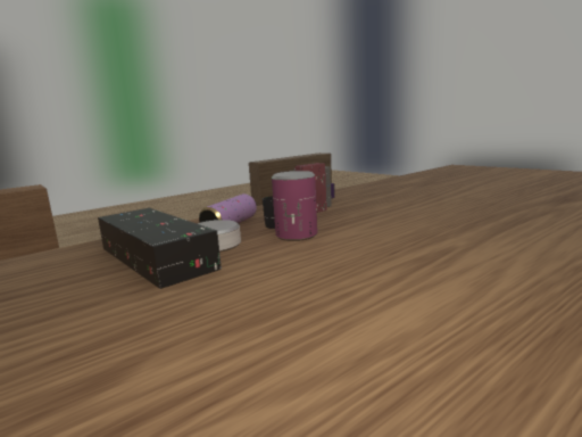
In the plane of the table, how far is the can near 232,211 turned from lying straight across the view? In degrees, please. 65°
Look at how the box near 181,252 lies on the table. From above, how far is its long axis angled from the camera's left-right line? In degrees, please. 50°
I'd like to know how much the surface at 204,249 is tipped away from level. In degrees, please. 90°
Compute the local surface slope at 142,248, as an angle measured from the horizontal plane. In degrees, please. 89°
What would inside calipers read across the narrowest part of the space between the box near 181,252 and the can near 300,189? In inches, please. 5.5 inches
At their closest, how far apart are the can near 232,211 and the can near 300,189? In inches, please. 3.8 inches
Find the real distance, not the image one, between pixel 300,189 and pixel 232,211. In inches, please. 6.8 inches
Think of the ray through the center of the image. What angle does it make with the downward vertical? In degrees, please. 76°
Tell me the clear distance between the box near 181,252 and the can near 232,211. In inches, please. 2.7 inches
